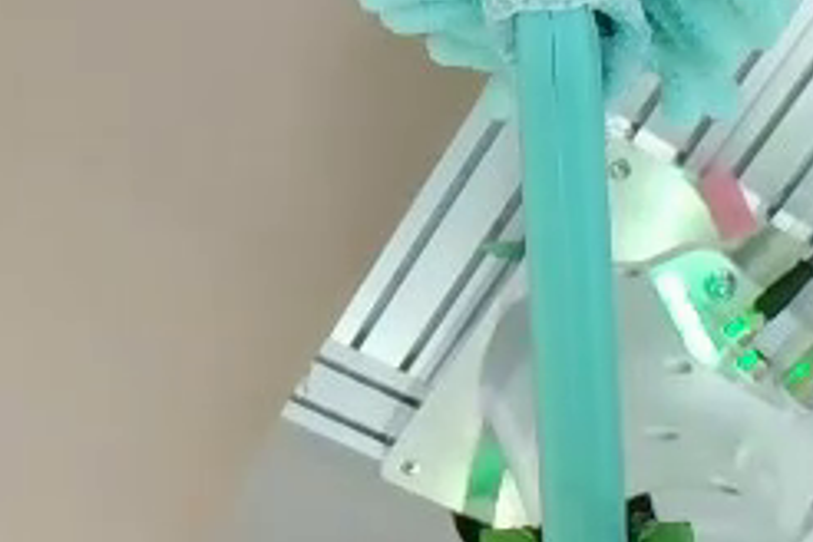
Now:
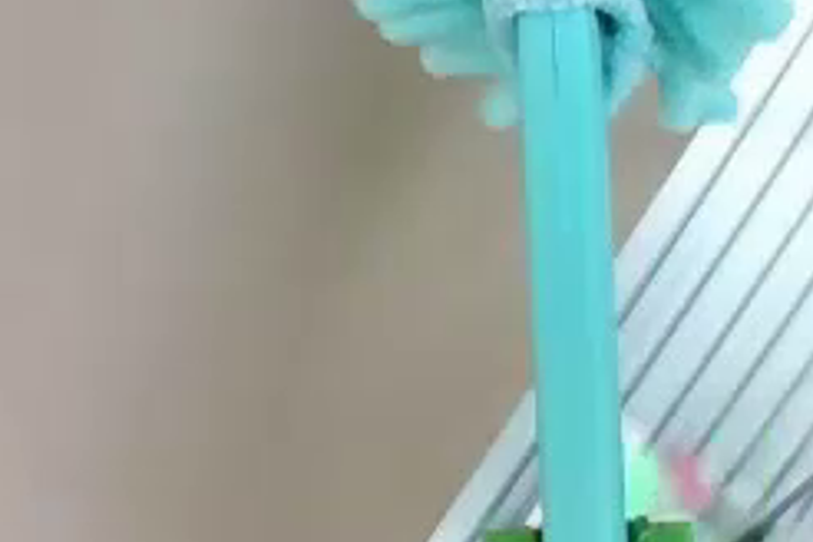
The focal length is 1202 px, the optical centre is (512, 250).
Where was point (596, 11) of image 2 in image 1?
moved
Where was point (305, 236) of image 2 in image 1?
out of view
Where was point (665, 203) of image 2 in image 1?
out of view
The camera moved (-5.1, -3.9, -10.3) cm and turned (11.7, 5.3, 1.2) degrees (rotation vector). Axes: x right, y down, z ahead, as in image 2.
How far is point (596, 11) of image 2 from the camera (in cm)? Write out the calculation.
Same point in image 1: it moved, so can't triangulate
Depth by eye ~ 13.6 cm
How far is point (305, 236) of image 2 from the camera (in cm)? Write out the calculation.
Same point in image 1: out of view, so can't triangulate
Depth by eye ~ 49.5 cm
